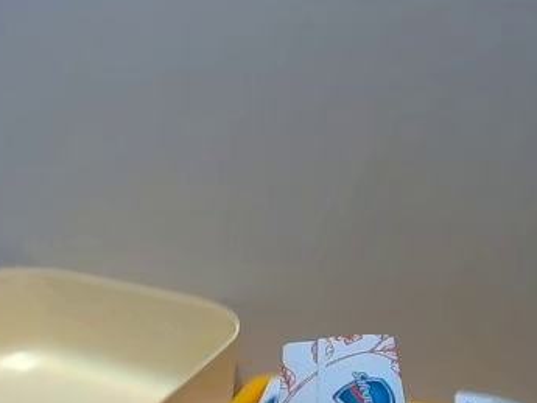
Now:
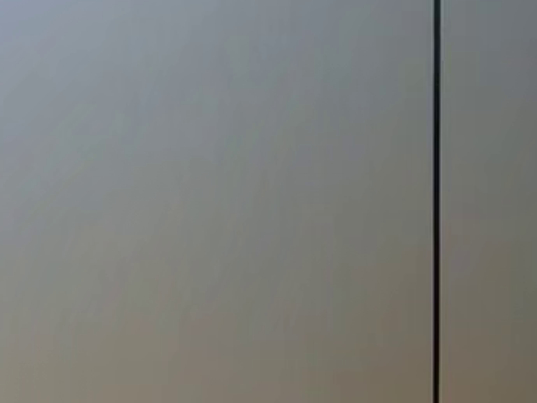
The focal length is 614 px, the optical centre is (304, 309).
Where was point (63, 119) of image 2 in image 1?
out of view
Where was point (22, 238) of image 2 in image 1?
[421, 32]
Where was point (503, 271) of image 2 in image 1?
out of view
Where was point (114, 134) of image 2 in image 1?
out of view
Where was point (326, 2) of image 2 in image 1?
out of view
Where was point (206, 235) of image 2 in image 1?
out of view
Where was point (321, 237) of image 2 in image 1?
out of view
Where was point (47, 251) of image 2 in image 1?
[450, 51]
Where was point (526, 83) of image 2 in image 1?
out of view
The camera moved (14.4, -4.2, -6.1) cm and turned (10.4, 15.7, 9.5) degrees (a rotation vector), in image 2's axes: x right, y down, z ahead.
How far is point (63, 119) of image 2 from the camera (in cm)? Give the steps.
Same point in image 1: out of view, so can't triangulate
Depth ≈ 40.3 cm
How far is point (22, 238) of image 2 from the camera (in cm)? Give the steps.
Same point in image 1: (421, 32)
Lens distortion: small
Corrected for the turn = (421, 32) rotated by (-10.4, -15.7, -9.5) degrees = (214, 158)
Disparity in x = 214 - 22 = 192 px
Pixels from centre = 214 - 304 = -90 px
Depth = (focal length * move right - pixels from centre * move ahead) / disparity = (614 * 14.4 - (-90) * (-6.1)) / 192 = (8841.6 - 549) / 192 = 8292.6 / 192 = 43.2 cm
